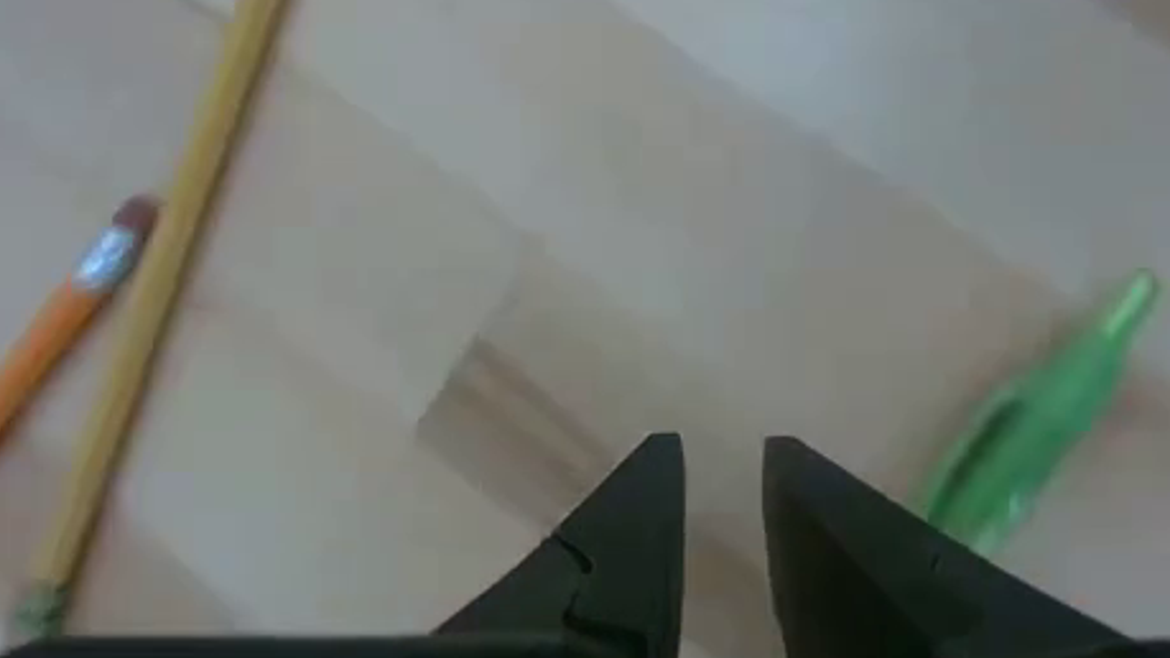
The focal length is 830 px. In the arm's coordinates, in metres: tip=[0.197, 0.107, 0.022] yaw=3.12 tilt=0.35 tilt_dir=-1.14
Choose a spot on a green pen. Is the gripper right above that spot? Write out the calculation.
Green pen: at (1023, 434)
Spot straight below the gripper: (739, 418)
Offset right in the picture ~ 0.047 m
Offset up in the picture ~ -0.001 m
Picture right, in the arm's axes = (cos(yaw), sin(yaw)) = (cos(3.12), sin(3.12)) = (-1.000, 0.022)
Picture up, in the arm's axes = (-sin(yaw), cos(yaw)) = (-0.022, -1.000)
Move = offset right * picture right + offset up * picture up = 0.047 * (-1.000, 0.022) + (-0.001) * (-0.022, -1.000) = (-0.047, 0.002) m
New position = tip + move = (0.197, 0.107) + (-0.047, 0.002) = (0.150, 0.109) m
Distance to move = sqrt((-0.047)**2 + 0.002**2) = 0.047 m
Lined up (within 0.02 m)? 0.047 >= 0.02, so no
